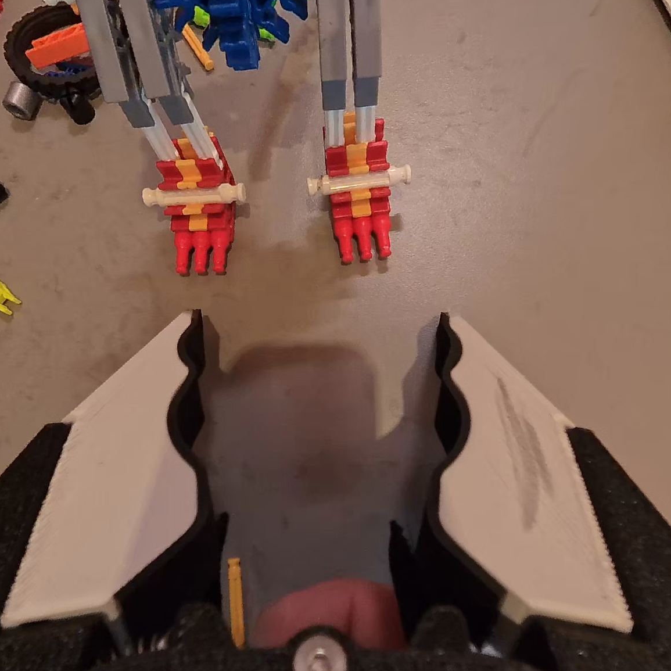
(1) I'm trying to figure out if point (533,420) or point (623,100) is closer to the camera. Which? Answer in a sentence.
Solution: Pretty sure it's point (533,420).
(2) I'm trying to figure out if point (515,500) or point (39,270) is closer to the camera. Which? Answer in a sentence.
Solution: Pretty sure it's point (515,500).
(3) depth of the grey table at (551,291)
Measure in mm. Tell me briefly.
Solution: Looks like 156 millimeters.
